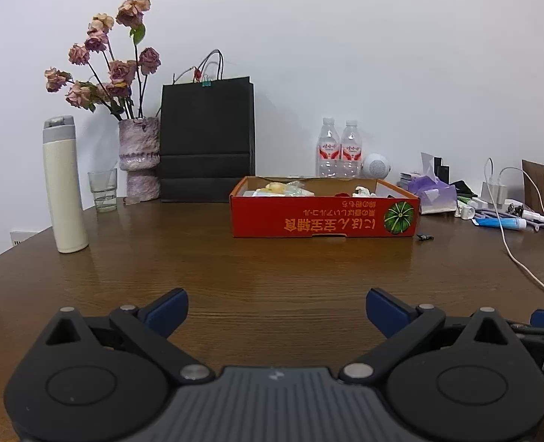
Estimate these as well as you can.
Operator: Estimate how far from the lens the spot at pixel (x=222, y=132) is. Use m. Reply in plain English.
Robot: The camera is separated from the spot at pixel (x=222, y=132) by 0.688 metres.
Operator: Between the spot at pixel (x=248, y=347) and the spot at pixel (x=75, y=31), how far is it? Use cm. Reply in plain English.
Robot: The vector from the spot at pixel (x=75, y=31) to the spot at pixel (x=248, y=347) has a length of 121.9 centimetres.
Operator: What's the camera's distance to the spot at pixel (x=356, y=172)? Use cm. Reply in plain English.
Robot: From where the picture was taken, the spot at pixel (x=356, y=172) is about 76.6 centimetres away.
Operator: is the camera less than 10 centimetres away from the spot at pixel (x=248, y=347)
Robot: nope
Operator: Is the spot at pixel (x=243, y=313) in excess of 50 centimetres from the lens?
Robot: nope
